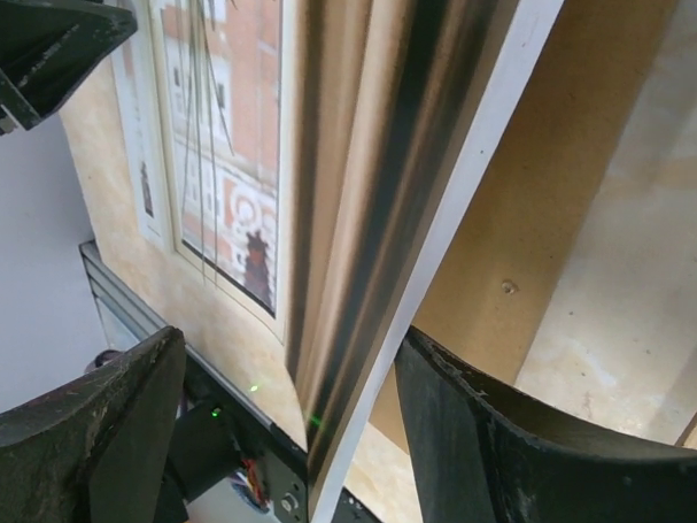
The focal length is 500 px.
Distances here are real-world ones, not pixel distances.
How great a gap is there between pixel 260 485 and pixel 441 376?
0.35 m

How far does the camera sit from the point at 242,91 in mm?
236

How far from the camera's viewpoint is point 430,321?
0.21 m

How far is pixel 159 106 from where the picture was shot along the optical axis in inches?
11.91

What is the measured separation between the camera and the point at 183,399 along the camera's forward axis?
44.5 centimetres

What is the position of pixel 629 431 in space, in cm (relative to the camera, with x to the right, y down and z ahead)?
(9.0, 5.5, 16.7)

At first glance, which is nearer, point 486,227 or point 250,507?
point 486,227

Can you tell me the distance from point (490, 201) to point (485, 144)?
0.05 m

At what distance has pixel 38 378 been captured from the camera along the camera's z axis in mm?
592

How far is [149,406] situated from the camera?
4.22 inches

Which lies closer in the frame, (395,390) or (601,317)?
(601,317)

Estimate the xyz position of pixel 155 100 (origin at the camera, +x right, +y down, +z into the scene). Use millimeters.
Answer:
(-122, -101, 303)

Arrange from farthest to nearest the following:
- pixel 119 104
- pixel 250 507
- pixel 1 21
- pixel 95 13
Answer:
pixel 250 507, pixel 119 104, pixel 95 13, pixel 1 21

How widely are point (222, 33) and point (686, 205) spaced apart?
198 mm

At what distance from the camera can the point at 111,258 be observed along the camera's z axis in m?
0.50

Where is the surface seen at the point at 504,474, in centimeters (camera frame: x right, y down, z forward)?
(2.3, 3.1, 7.4)

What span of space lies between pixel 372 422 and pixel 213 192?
162 mm

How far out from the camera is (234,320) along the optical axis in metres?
0.34

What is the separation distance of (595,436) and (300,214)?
18.3cm

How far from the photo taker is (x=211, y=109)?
262 millimetres

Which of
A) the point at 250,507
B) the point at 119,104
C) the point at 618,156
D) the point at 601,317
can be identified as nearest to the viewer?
the point at 618,156

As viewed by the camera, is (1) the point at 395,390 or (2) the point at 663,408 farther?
(1) the point at 395,390

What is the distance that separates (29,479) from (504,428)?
0.07 meters
